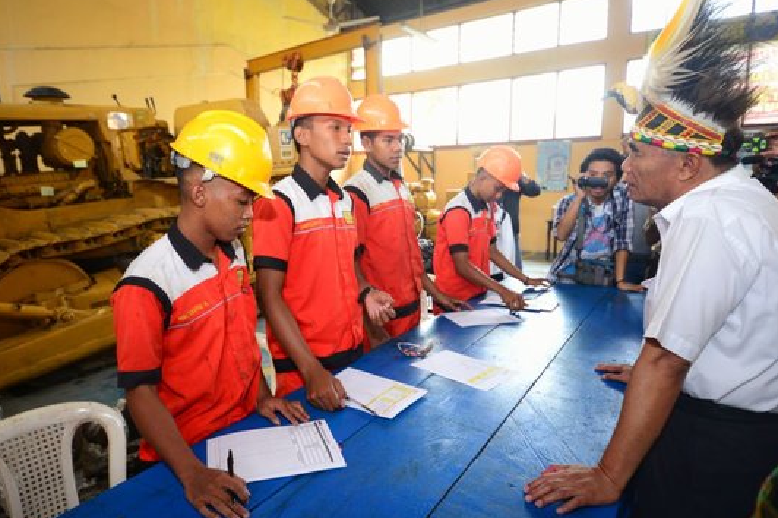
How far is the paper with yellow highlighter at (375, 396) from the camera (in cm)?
169.1
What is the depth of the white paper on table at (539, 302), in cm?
299.4
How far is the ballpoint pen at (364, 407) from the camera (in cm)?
160.1
